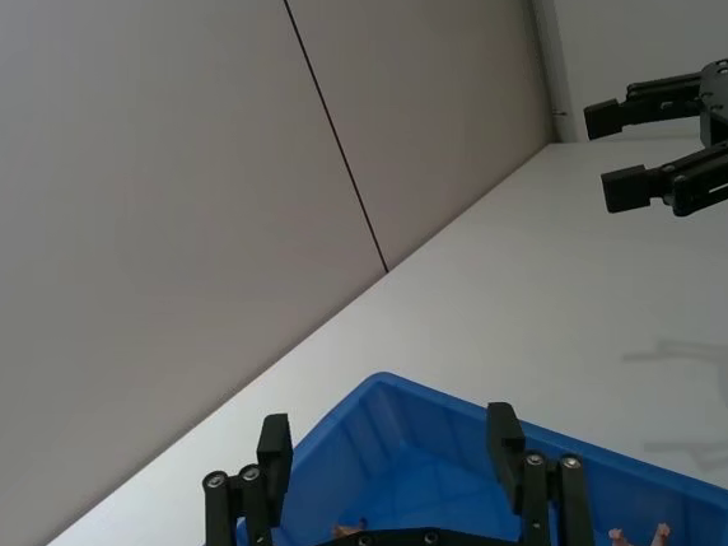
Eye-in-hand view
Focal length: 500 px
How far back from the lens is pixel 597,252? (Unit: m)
About 0.545 m

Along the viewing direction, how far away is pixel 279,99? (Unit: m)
About 0.534 m

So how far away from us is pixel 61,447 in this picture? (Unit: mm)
About 447 mm

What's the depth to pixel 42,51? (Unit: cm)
About 39.2 cm

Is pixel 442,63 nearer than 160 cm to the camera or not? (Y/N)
Y

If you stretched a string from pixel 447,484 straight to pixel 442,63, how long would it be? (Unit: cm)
About 54.1 cm

